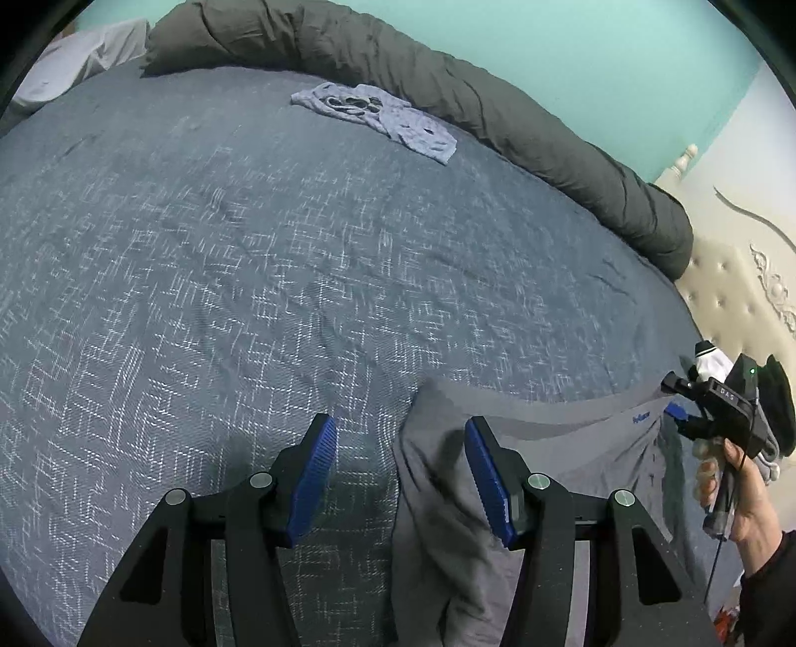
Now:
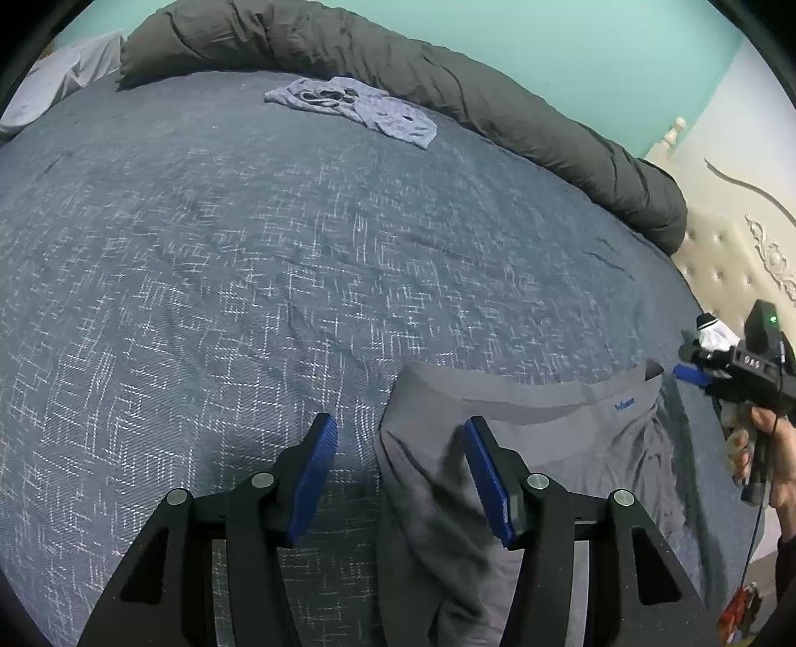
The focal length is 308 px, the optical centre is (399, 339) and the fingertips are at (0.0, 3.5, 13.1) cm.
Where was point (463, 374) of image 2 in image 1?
[476, 389]
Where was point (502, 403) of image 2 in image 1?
[511, 419]
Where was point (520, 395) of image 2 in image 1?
[527, 412]
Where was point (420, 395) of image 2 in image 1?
[437, 406]
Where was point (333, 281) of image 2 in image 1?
[360, 293]
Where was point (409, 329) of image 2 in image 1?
[429, 345]
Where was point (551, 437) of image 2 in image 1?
[554, 452]
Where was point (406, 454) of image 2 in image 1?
[423, 461]
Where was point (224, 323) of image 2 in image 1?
[256, 327]
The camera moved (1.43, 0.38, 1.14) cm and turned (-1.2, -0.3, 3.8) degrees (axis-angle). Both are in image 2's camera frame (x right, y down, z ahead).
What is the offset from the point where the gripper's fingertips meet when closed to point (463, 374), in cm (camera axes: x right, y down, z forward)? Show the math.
Match in image 1: (476, 389)
Lens distortion: too large to triangulate
Depth ~ 16.7 cm
Right of the camera = (x - centre x) * depth / focal length = (463 - 399) * 16.7 / 308 = 3.5 cm
Down from the camera = (y - centre y) * depth / focal length = (374 - 339) * 16.7 / 308 = 1.9 cm
Offset = (right, down, depth) - fingertips = (3.5, 1.9, 16.7) - (0.0, 3.5, 13.1) = (3.5, -1.6, 3.6) cm
Between the fingers? no
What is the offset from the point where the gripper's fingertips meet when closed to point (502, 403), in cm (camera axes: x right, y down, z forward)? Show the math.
Match in image 1: (511, 419)
Lens distortion: too large to triangulate
Depth ~ 16.7 cm
Right of the camera ~ 5.9 cm
Down from the camera ~ 3.7 cm
Offset = (right, down, depth) - fingertips = (5.9, 3.7, 16.7) - (0.0, 3.5, 13.1) = (5.9, 0.2, 3.6) cm
Between the fingers? no
